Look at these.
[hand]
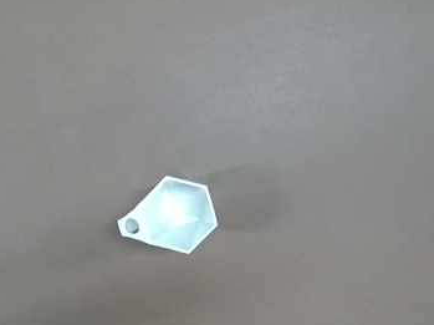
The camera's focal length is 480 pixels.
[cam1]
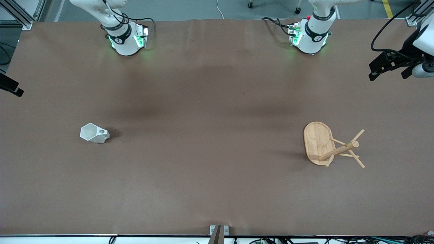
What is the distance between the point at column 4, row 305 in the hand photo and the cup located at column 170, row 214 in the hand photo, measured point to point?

Looks like 248 mm.

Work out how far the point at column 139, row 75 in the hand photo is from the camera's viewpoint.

That's 598 mm.

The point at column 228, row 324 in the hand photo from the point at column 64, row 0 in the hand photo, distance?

The distance is about 451 mm.

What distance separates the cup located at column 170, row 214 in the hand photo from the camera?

The camera is 591 mm from the cup located at column 170, row 214 in the hand photo.

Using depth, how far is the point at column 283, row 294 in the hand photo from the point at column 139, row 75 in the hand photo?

I get 328 mm.

